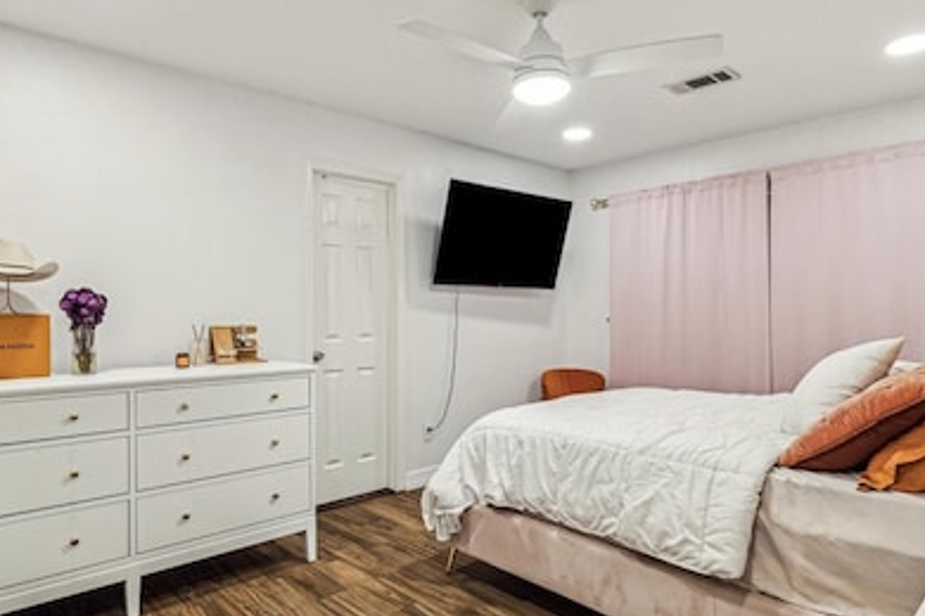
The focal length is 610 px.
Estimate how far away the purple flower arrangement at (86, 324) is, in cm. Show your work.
Endpoints: (93, 289), (76, 371)
Actual size ≈ 36.2 cm
Size in the image = sqrt((93 - 76)^2 + (371 - 289)^2) = 84 px
Depth = focal length * actual size / size in the image = 610 * 36.2 / 84 = 262.9 cm
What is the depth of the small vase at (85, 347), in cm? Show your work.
Endpoints: (85, 324), (83, 374)
Actual size ≈ 21.6 cm
Size in the image = sqrt((85 - 83)^2 + (374 - 324)^2) = 50 px
Depth = focal length * actual size / size in the image = 610 * 21.6 / 50 = 263.5 cm
